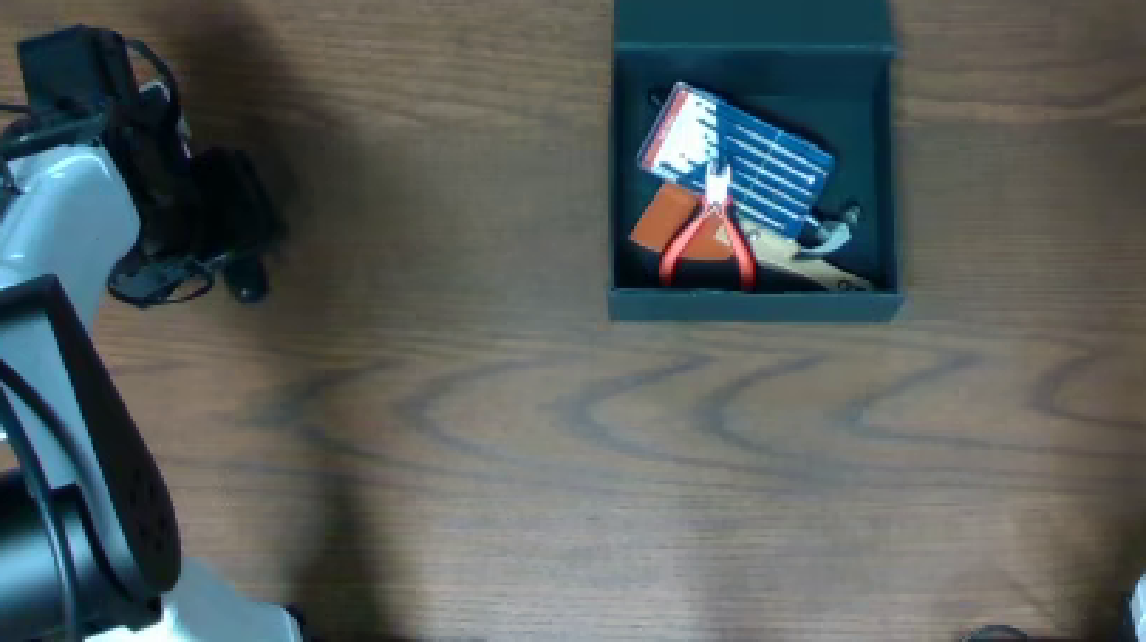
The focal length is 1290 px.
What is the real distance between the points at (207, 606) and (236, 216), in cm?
30.0
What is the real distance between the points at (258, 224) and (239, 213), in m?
0.015
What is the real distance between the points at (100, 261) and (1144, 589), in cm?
56.1
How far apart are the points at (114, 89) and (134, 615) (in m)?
0.358
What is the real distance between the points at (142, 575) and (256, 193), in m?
0.420
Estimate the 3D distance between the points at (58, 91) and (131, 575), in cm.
35.2
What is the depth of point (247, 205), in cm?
83.1
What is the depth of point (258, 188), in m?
0.853
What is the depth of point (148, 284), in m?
0.824
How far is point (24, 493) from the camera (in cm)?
45.4
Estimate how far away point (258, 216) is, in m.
0.830
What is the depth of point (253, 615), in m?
0.657
